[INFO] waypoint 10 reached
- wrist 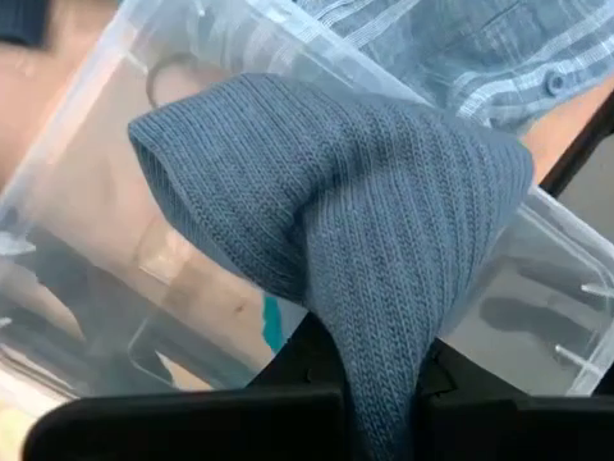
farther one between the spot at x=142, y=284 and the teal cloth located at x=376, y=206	spot at x=142, y=284
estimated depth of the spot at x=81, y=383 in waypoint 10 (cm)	31
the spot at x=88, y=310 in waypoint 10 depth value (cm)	31
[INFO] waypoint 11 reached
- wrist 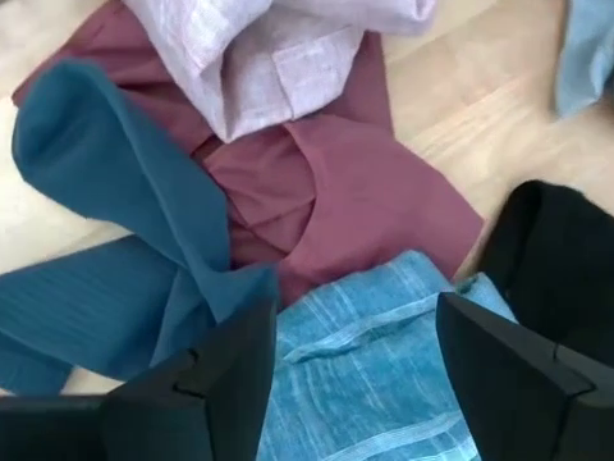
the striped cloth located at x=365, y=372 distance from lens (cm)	22
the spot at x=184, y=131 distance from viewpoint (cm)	23
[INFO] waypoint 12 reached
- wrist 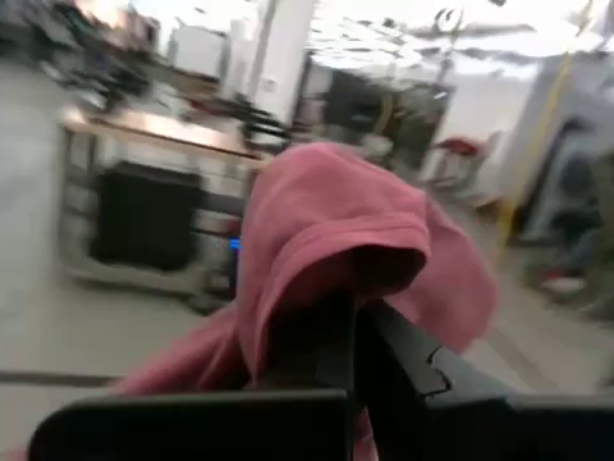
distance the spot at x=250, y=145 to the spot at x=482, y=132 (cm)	299
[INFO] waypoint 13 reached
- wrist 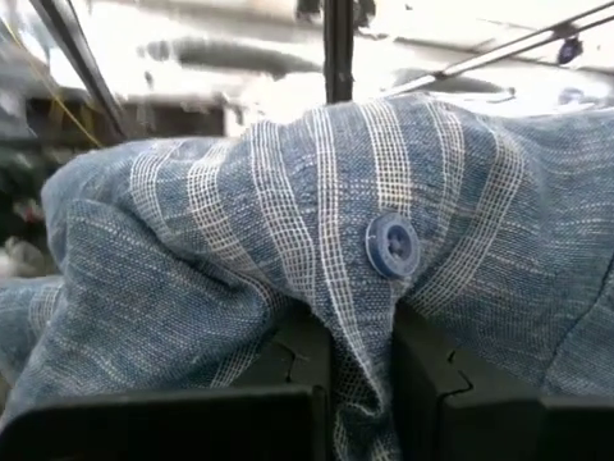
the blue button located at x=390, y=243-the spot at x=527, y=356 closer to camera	blue button located at x=390, y=243
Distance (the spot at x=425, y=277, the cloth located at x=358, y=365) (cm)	3
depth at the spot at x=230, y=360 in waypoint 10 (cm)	33
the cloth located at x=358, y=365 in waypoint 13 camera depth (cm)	8
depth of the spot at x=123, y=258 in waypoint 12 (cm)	218
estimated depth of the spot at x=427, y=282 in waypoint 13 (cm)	9
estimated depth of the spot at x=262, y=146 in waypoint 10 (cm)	9
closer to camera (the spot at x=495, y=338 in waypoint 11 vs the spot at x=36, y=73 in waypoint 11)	spot at x=495, y=338 in waypoint 11
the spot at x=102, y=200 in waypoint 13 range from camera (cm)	10
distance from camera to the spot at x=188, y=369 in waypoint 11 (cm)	7
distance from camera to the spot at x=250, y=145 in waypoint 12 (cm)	220
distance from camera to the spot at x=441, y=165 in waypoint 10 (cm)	9
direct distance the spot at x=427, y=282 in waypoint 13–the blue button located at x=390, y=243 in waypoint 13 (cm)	2
